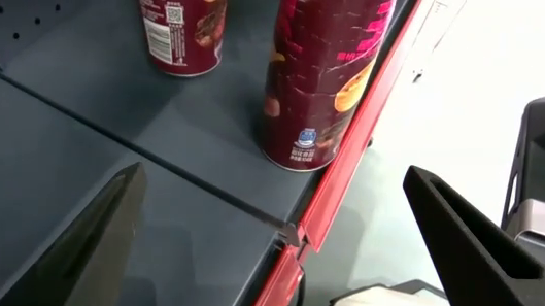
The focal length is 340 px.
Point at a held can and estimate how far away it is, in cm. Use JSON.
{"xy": [180, 37], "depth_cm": 25.5}
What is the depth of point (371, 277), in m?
1.19
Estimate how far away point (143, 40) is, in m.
0.33
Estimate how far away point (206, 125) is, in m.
0.28
